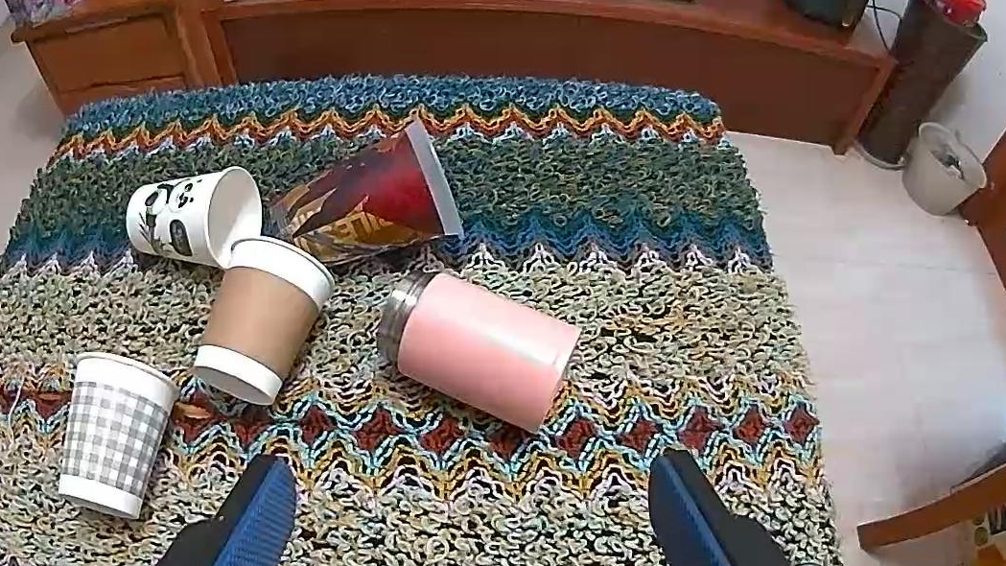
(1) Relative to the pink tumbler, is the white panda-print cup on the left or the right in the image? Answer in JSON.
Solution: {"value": "left"}
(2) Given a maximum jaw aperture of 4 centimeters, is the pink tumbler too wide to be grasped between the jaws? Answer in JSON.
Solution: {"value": true}
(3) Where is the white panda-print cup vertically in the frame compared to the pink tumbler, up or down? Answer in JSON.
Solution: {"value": "up"}
